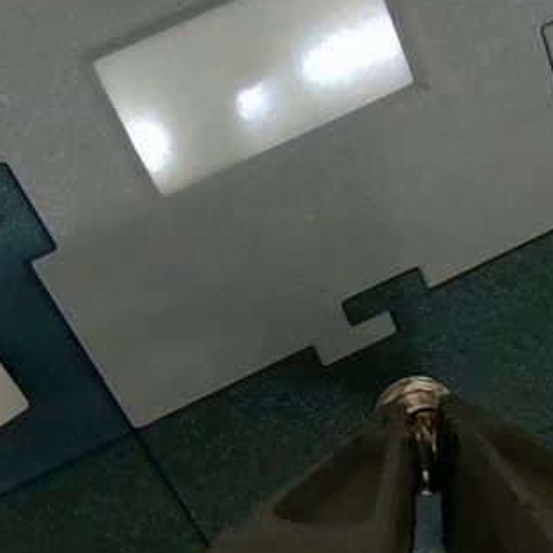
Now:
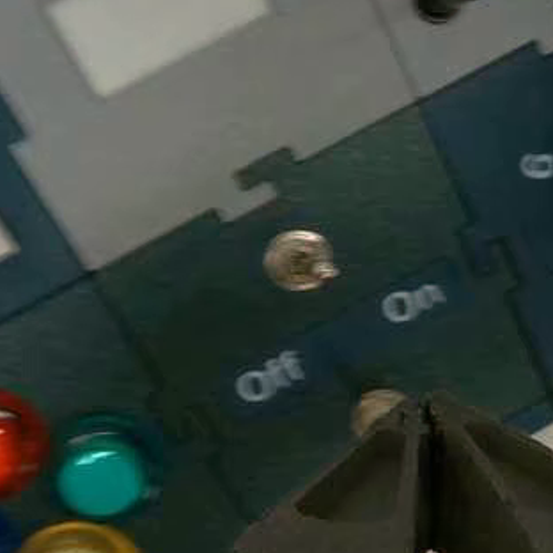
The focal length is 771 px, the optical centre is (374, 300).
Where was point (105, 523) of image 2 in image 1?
out of view
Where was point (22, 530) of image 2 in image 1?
out of view
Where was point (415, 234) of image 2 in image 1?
out of view
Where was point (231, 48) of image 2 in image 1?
[356, 133]
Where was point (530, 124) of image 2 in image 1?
out of view
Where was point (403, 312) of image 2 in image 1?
hidden
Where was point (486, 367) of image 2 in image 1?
out of view
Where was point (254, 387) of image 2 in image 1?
out of view
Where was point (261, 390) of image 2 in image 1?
out of view
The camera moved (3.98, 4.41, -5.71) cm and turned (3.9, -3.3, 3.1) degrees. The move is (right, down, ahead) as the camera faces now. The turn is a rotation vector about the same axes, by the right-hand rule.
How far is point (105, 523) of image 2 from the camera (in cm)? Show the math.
Match in image 1: out of view, so can't triangulate
Depth by eye ≈ 22.0 cm
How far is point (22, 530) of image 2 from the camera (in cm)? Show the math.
Match in image 1: out of view, so can't triangulate
Depth by eye ≈ 21.7 cm
